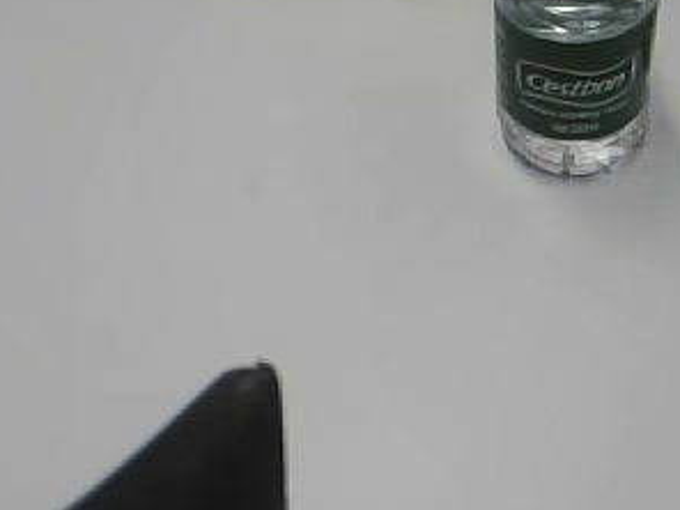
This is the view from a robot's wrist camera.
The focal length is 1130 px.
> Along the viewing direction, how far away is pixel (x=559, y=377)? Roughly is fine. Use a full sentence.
The depth of pixel (x=559, y=377) is 15 in.
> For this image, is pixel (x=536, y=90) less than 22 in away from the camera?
yes
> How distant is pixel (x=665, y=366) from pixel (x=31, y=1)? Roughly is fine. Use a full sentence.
Between pixel (x=31, y=1) and pixel (x=665, y=366), the distance is 13 in.
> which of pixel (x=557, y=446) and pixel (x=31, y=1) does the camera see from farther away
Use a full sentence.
Between pixel (x=31, y=1) and pixel (x=557, y=446), the one that lies farther from the camera is pixel (x=31, y=1).
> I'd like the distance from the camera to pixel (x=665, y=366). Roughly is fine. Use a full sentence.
The distance between the camera and pixel (x=665, y=366) comes out to 15 in.
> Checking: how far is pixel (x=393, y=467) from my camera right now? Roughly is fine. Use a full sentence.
The picture puts pixel (x=393, y=467) at a depth of 15 in.
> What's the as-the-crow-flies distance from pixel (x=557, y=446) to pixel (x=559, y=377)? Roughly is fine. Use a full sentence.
The distance of pixel (x=557, y=446) from pixel (x=559, y=377) is about 1 in.
